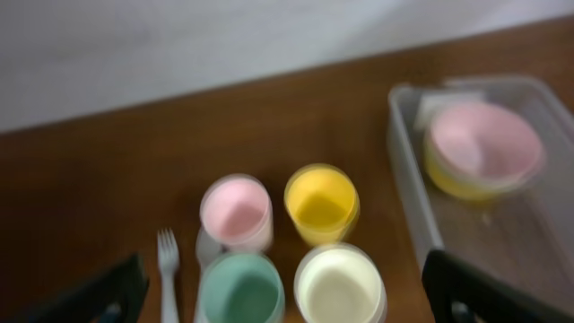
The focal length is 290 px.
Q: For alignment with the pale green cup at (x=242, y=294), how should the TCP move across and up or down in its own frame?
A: 5.3 centimetres to the left, 21.4 centimetres down
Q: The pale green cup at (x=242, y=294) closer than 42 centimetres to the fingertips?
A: yes
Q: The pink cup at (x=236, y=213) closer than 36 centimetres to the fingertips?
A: yes
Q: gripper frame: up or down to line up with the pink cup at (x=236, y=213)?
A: down
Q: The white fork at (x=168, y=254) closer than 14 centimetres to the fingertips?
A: no
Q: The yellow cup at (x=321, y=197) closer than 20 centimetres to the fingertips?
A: no
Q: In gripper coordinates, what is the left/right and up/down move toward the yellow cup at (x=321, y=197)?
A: 4.2 centimetres to the right, 13.1 centimetres down
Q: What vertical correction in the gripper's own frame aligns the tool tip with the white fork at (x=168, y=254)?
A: 20.4 centimetres down
